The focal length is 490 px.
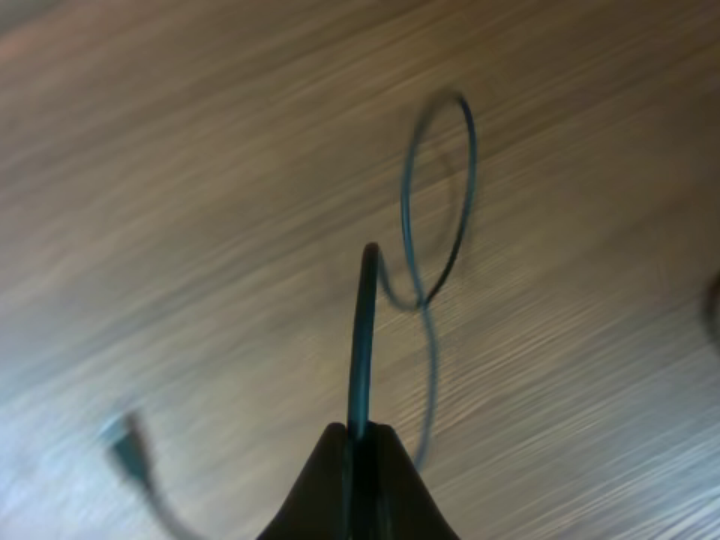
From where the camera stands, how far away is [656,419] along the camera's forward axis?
0.991 feet

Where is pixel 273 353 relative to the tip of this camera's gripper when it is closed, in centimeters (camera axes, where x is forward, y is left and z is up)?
(21.5, 5.5, -1.8)

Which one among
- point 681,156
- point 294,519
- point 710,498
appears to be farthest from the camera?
point 681,156

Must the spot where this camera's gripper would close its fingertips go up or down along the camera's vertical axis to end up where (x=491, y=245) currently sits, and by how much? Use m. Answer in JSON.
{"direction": "up", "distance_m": 0.051}

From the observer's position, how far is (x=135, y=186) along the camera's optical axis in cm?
32.5

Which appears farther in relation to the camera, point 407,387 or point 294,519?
point 407,387

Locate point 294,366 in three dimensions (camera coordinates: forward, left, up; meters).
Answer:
(0.309, 0.041, -0.061)

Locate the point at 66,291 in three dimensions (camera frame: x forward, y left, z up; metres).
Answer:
(0.317, 0.192, -0.014)

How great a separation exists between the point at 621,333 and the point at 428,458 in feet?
0.480

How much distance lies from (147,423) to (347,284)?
154mm

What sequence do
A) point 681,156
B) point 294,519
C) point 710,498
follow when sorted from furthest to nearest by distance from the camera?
point 681,156 > point 710,498 > point 294,519

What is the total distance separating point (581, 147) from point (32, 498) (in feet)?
1.375

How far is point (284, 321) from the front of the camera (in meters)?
0.313

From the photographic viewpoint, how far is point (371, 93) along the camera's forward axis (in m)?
0.331

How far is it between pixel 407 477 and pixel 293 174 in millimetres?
276

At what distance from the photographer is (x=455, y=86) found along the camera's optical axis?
33.1 centimetres

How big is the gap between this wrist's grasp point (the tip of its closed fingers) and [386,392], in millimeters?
216

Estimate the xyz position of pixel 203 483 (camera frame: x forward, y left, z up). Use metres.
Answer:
(0.301, 0.097, -0.133)

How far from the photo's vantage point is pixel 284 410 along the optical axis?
30.6 cm

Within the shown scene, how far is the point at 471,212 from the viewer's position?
320 millimetres

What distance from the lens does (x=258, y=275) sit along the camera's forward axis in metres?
0.317

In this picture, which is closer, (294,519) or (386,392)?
(294,519)

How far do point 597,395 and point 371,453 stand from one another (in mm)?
269

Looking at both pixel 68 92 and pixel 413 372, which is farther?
pixel 68 92

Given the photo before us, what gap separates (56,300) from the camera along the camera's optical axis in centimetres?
31.6

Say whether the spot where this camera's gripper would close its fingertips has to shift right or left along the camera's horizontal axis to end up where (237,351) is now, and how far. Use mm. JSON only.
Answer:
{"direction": "left", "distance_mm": 78}
